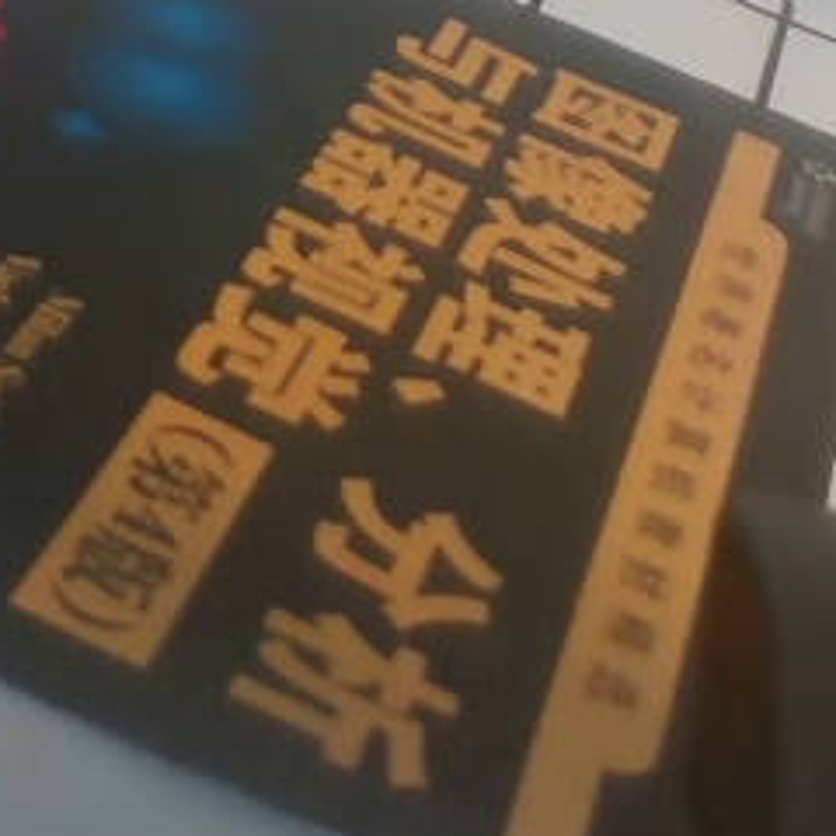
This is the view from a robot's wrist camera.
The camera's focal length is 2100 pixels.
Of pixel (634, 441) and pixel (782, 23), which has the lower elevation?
pixel (782, 23)
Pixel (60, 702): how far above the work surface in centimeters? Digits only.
3.2
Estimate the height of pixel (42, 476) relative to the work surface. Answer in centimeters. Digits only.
3.2
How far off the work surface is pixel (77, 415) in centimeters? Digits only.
3.2
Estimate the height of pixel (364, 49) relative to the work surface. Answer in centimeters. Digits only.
3.2
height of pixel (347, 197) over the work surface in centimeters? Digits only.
3.2
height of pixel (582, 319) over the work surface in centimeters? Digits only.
3.2
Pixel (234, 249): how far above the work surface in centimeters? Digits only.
3.2
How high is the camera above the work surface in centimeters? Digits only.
17.9
